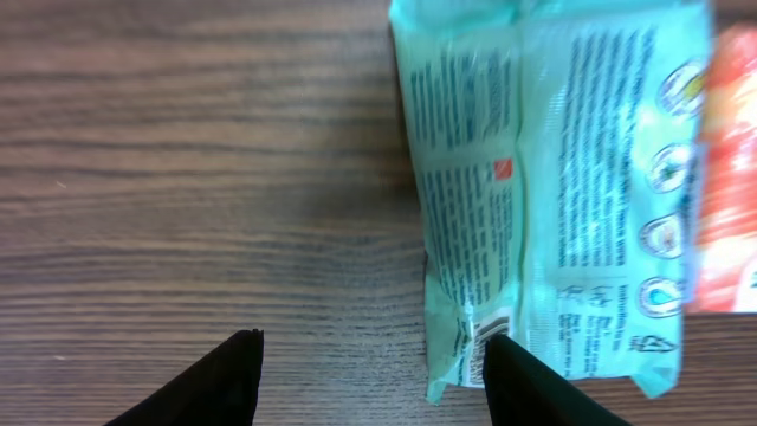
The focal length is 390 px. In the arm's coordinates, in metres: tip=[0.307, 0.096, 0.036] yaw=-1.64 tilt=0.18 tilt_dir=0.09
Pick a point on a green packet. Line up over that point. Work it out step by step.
Green packet: at (550, 84)
Going straight down, the gripper lands at: (379, 280)
Gap right in the image ≈ 0.042 m
Gap up in the image ≈ 0.064 m
Image right, in the arm's axes = (cos(yaw), sin(yaw)) = (cos(-1.64), sin(-1.64)) = (-0.069, -0.998)
Image up, in the arm's axes = (-sin(yaw), cos(yaw)) = (0.998, -0.069)
Move = gap right * image right + gap up * image up = 0.042 * (-0.069, -0.998) + 0.064 * (0.998, -0.069) = (0.061, -0.046) m
Goal = tip + move = (0.307, 0.096) + (0.061, -0.046) = (0.368, 0.050) m
Distance to move = sqrt(0.061^2 + (-0.046)^2) = 0.076 m
Lined up to begin with (within 0.02 m)? 0.076 >= 0.02, so no
